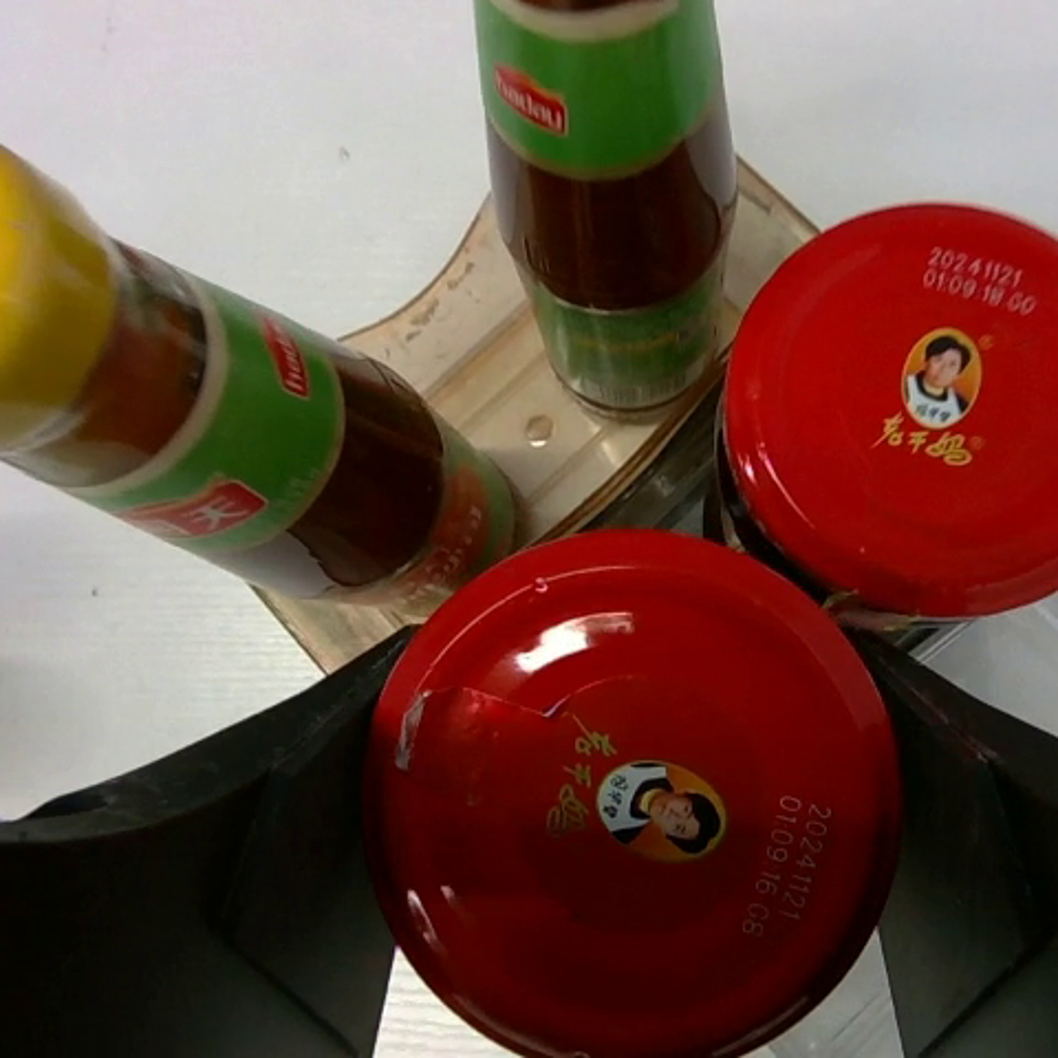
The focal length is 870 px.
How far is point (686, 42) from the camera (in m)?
0.129
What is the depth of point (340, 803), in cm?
10.1
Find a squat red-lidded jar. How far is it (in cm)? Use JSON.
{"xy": [631, 776], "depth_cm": 9.8}
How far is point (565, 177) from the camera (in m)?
0.149
